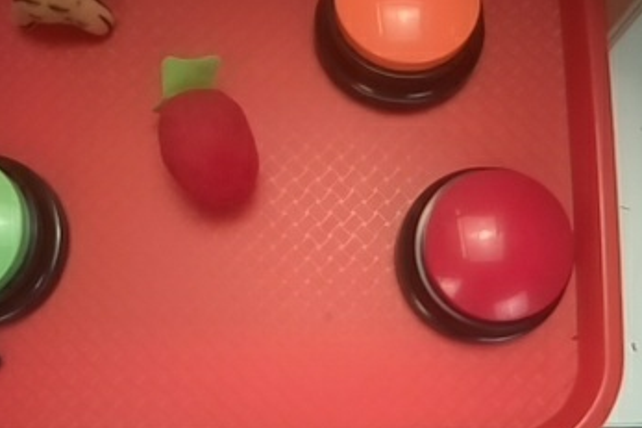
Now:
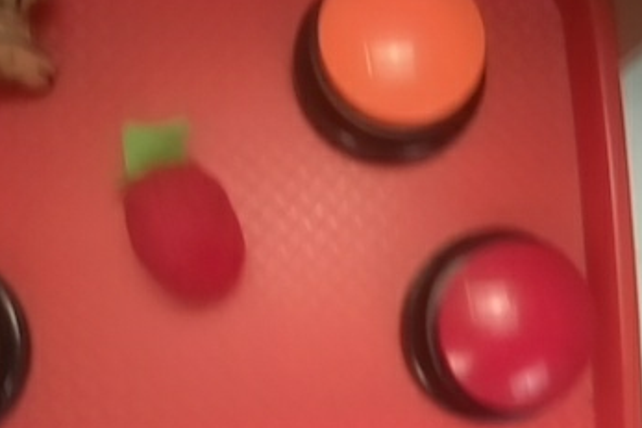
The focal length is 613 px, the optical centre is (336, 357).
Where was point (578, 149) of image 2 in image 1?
[568, 108]
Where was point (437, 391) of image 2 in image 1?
[426, 312]
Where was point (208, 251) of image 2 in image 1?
[225, 159]
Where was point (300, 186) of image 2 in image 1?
[314, 125]
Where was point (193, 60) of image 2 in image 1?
[231, 18]
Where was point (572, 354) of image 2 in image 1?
[549, 275]
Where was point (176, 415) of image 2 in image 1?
[188, 316]
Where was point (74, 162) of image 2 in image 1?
[123, 95]
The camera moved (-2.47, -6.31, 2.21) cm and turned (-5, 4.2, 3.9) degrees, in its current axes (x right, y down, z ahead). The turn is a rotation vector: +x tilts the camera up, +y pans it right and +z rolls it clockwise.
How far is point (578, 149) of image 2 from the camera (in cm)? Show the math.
Same point in image 1: (568, 108)
Lens distortion: small
With the camera's turn undone = (568, 108) rotated by (5, -4.2, -3.9) degrees = (507, 36)
Shift in y = 36 − 149 = -113 px
Pixels from centre = 36 − 357 = -321 px
Depth = (focal length × move down − pixels from centre × move ahead) ÷ shift = (613 × (-6.31) − (-321) × 2.21) ÷ (-113) = (-3868.03 − (-709.41)) ÷ (-113) = -3158.62 ÷ (-113) = 28.0 cm
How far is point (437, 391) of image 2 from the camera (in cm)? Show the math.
Same point in image 1: (426, 312)
Lens distortion: small
With the camera's turn undone = (426, 312) rotated by (5, -4.2, -3.9) degrees = (376, 254)
Shift in y = 254 − 391 = -137 px
Pixels from centre = 254 − 357 = -103 px
Depth = (focal length × move down − pixels from centre × move ahead) ÷ shift = (613 × (-6.31) − (-103) × 2.21) ÷ (-137) = (-3868.03 − (-227.63)) ÷ (-137) = -3640.4 ÷ (-137) = 26.6 cm
